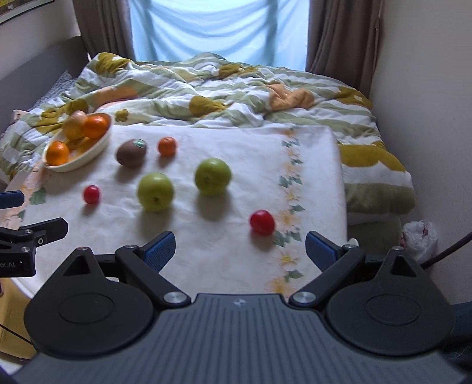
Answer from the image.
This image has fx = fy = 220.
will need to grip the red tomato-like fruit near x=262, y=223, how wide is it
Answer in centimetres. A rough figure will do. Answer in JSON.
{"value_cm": 3}
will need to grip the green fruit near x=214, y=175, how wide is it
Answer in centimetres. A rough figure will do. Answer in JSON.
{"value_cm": 5}
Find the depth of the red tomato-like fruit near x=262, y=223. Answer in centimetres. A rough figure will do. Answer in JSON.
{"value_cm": 26}
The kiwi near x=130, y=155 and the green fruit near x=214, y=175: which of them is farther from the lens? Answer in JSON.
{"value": "kiwi"}
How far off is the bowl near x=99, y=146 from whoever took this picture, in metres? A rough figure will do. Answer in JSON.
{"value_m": 0.36}
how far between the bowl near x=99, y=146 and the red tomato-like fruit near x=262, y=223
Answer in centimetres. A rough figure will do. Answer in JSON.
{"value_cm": 33}
